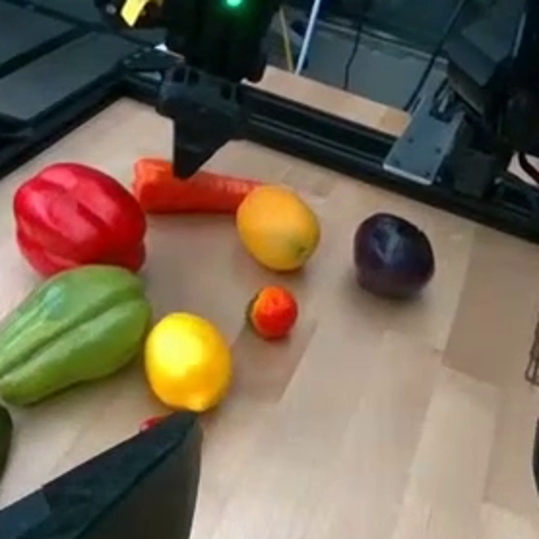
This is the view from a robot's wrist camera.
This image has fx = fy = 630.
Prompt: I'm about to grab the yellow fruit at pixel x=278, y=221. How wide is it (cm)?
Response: Around 6.8 cm across.

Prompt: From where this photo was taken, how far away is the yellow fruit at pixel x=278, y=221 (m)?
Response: Roughly 0.471 m.

